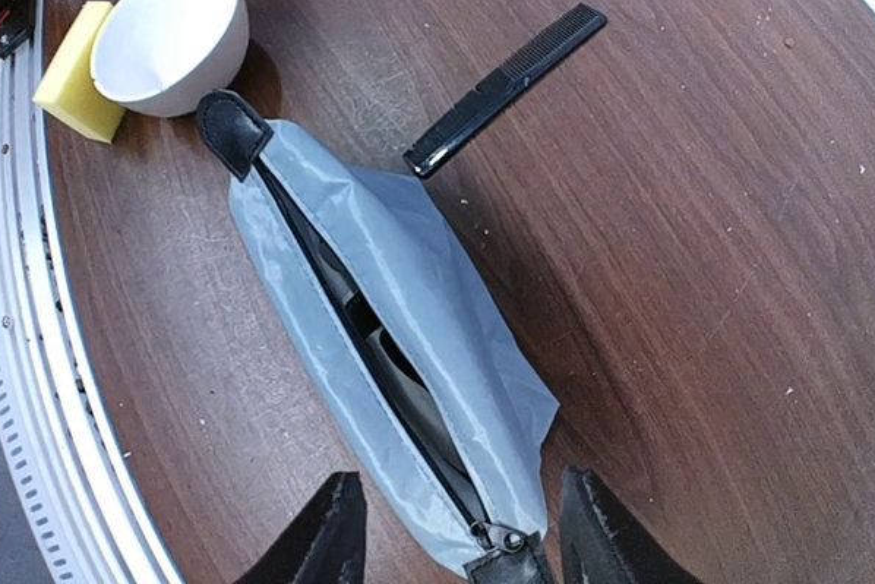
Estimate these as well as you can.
Q: Does the grey pouch located at (392, 319) have to move farther from or closer to the camera to get to the white bowl located at (171, 43)?
A: Farther.
Q: To close up the space between the gripper and the white bowl located at (171, 43), which way should the gripper move sideways?
A: Left.
Q: Hey, how would you shift the black comb located at (493, 94) so it ends up where the white bowl located at (171, 43) is? Use the camera's left/right, up/down and forward/back.
A: 9.1 inches left, then 2.1 inches up, then 0.3 inches forward.
Q: Looking across the image horizontally, which side of the grey pouch located at (392, 319) are the gripper fingers on?
A: Right.
Q: Down or up in the picture: which way must the black comb located at (493, 94) go to end up at the grey pouch located at (392, 319)?
A: Down.
